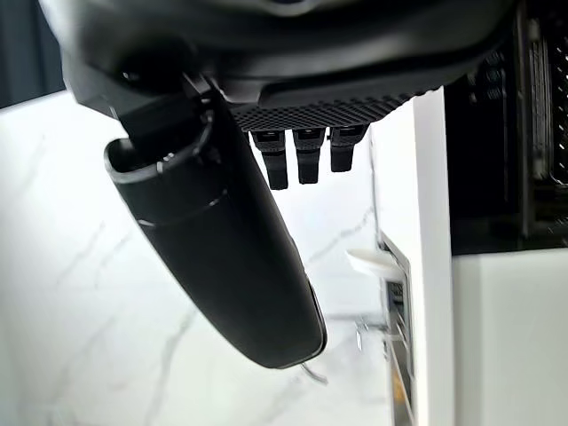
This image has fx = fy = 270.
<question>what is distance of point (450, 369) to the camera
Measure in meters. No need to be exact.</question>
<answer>0.37</answer>
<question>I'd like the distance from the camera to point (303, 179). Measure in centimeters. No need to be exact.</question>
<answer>18</answer>
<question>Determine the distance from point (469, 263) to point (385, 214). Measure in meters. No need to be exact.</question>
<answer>0.27</answer>
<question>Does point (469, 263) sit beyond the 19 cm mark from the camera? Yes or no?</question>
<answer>Yes.</answer>
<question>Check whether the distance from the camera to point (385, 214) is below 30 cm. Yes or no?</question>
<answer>No.</answer>
